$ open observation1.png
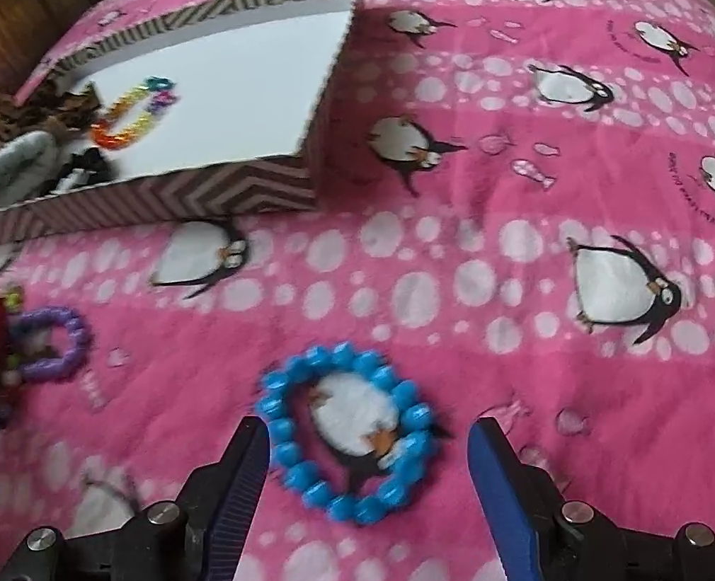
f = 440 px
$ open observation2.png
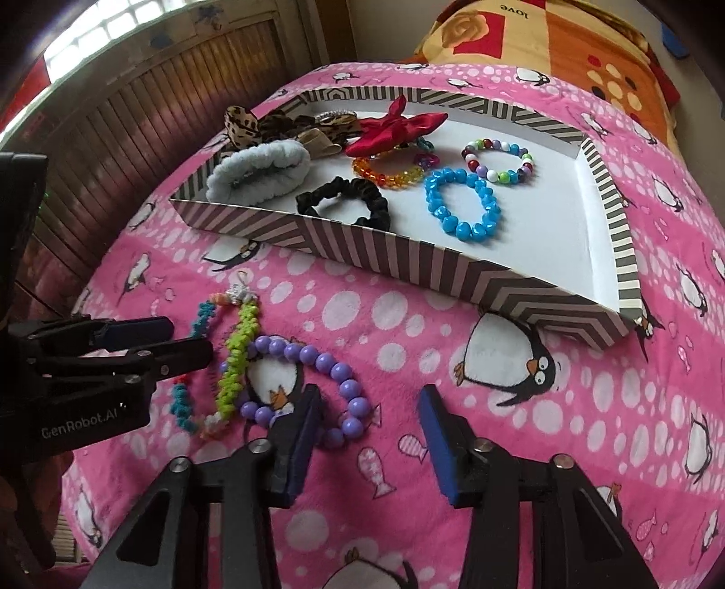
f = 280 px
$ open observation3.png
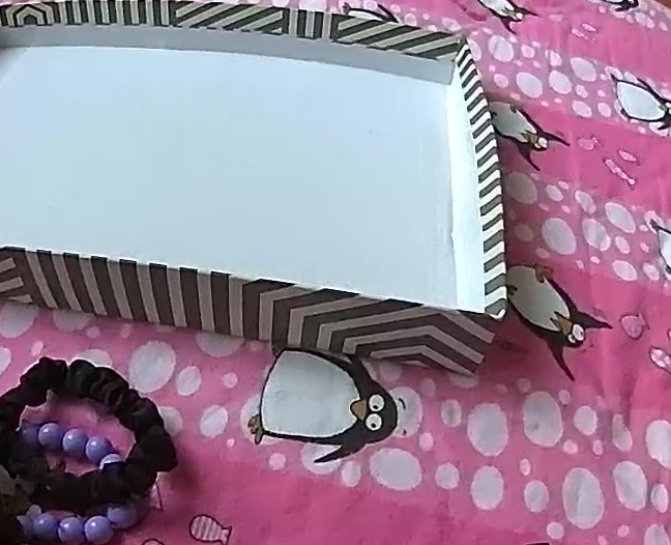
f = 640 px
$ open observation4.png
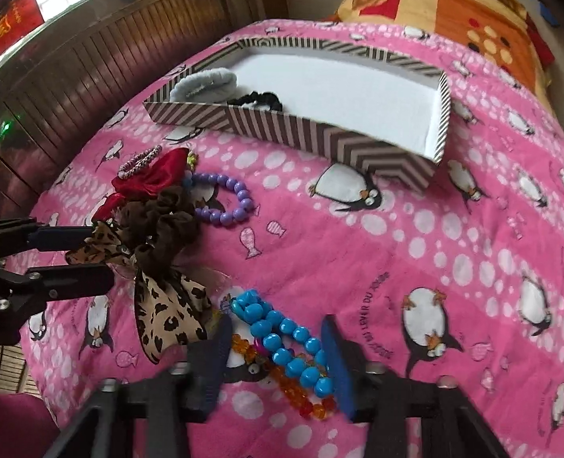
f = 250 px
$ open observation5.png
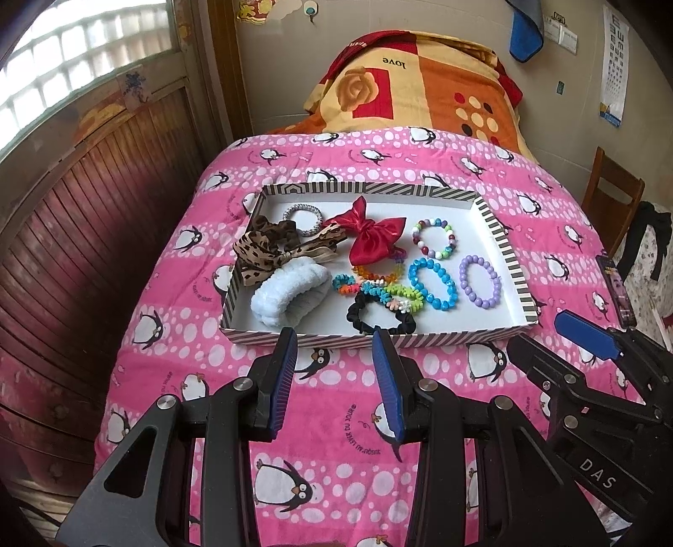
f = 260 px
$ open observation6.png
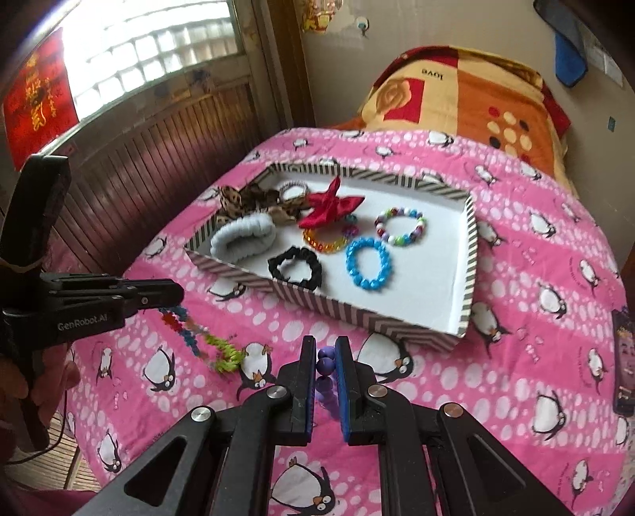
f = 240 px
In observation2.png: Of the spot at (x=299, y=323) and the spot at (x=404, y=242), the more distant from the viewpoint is the spot at (x=299, y=323).
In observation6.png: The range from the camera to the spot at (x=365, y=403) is seven centimetres.
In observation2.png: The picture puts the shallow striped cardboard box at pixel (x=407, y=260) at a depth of thirteen centimetres.
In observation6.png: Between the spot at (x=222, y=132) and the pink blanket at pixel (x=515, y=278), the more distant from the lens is the spot at (x=222, y=132).
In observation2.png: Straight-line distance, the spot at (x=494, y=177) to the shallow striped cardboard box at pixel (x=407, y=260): twelve centimetres.
